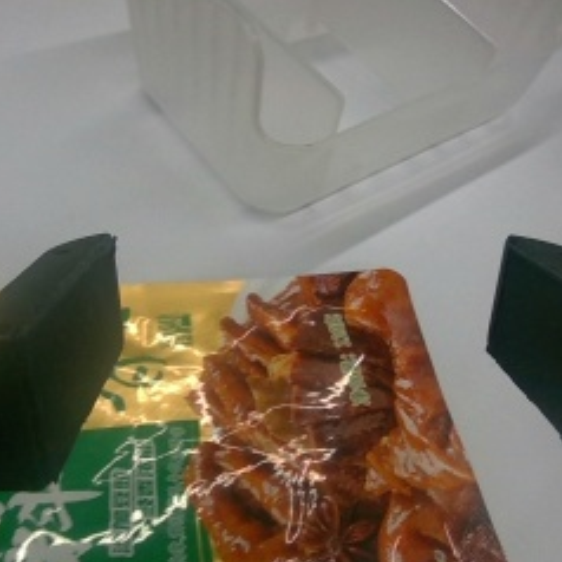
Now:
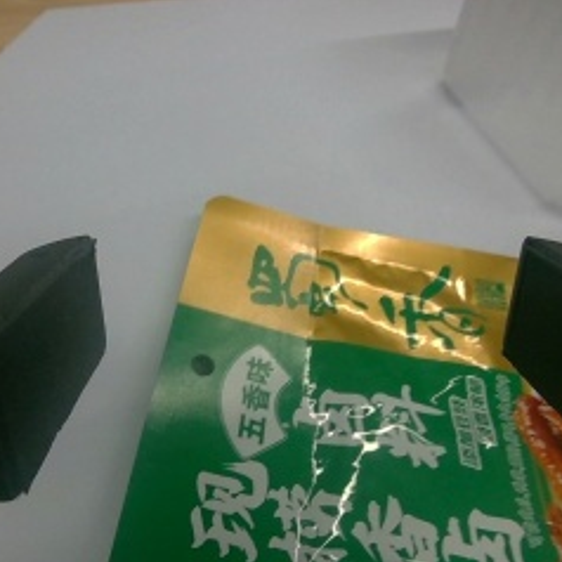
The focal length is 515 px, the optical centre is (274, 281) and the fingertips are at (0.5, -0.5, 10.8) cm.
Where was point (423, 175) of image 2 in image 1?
[115, 202]
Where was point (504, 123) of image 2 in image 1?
[193, 130]
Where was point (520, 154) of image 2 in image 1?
[214, 161]
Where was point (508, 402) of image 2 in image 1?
[181, 458]
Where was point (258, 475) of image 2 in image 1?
out of view
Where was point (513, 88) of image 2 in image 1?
[188, 92]
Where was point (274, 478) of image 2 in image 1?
out of view
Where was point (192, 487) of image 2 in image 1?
out of view
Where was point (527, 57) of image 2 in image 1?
[185, 59]
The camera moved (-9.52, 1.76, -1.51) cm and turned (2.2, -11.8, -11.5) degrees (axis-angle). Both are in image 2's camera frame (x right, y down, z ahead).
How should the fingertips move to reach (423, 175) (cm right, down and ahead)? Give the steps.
Match in image 1: (115, 202)
Lens distortion: small
Corrected for the turn = (115, 202) rotated by (-2.2, 11.8, 11.5) degrees = (242, 206)
Disparity in x = 242 − 423 = -181 px
Pixels from centre = 242 − 274 = -32 px
Depth = (focal length × move right − pixels from centre × move ahead) / disparity = (515 × (-9.52) − (-32) × (-1.51)) / (-181) = (-4902.8 − 48.32) / (-181) = -4951.12 / (-181) = 27.4 cm
Right of the camera = (x − centre x) × depth / focal length = (423 − 274) × 27.4 / 515 = 7.9 cm
Down from the camera = (y − centre y) × depth / focal length = (175 − 281) × 27.4 / 515 = -5.6 cm
Offset = (right, down, depth) − fingertips = (7.9, -5.6, 27.4) − (0.5, -0.5, 10.8) = (7.4, -5.1, 16.6) cm
Between the fingers? no
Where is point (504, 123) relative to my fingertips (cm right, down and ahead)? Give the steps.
Match in image 1: (193, 130)
Lens distortion: small
Corrected for the turn = (193, 130) rotated by (-2.2, 11.8, 11.5) degrees = (329, 150)
Disparity in x = 329 − 504 = -175 px
Pixels from centre = 329 − 274 = 55 px
Depth = (focal length × move right − pixels from centre × move ahead) / disparity = (515 × (-9.52) − 55 × (-1.51)) / (-175) = (-4902.8 − (-83.05)) / (-175) = -4819.75 / (-175) = 27.5 cm
Right of the camera = (x − centre x) × depth / focal length = (504 − 274) × 27.5 / 515 = 12.3 cm
Down from the camera = (y − centre y) × depth / focal length = (123 − 281) × 27.5 / 515 = -8.4 cm
Offset = (right, down, depth) − fingertips = (12.3, -8.4, 27.5) − (0.5, -0.5, 10.8) = (11.8, -7.9, 16.7) cm
Between the fingers? no
